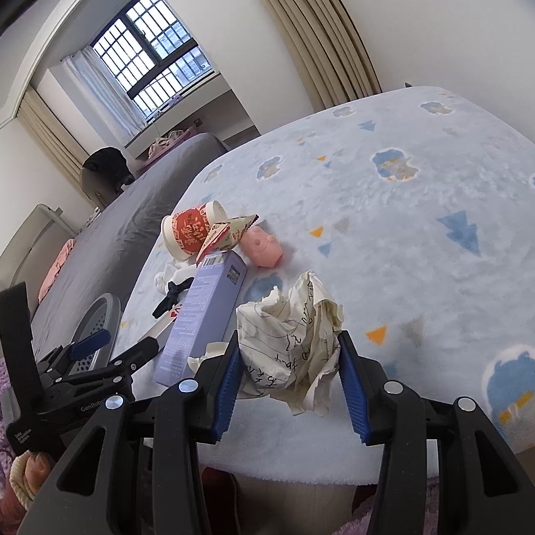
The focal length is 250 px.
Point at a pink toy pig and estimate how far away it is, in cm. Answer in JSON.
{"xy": [260, 246], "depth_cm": 25.2}
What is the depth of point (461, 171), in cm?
22.1
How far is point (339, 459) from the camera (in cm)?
13.2
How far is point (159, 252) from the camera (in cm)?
43.5
